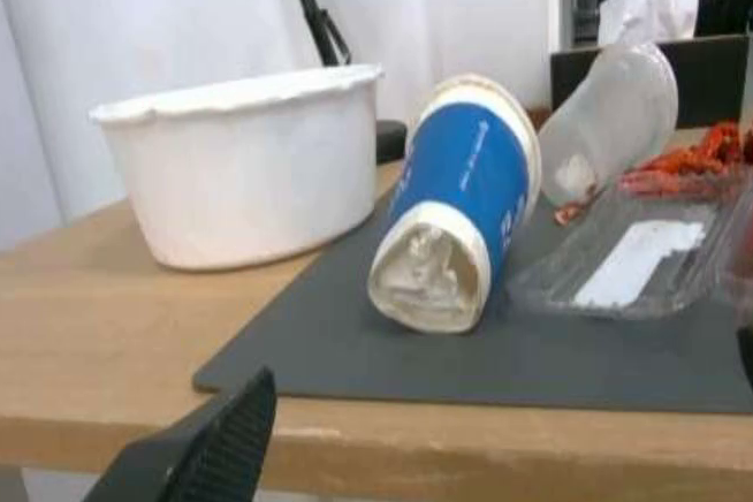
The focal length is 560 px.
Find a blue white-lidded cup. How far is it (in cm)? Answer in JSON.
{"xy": [470, 182], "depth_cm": 29.7}
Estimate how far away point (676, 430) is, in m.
0.21
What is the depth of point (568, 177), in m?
0.45
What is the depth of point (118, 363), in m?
0.32
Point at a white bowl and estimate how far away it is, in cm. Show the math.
Location: (251, 170)
Edge pixels: (128, 192), (375, 150)
Apparent size = sqrt((375 - 128)**2 + (192 - 150)**2) = 251 px
Physical size ~ 18.6 cm
Depth = focal length * physical size / apparent size = 560 * 18.6 / 251 = 41.5 cm
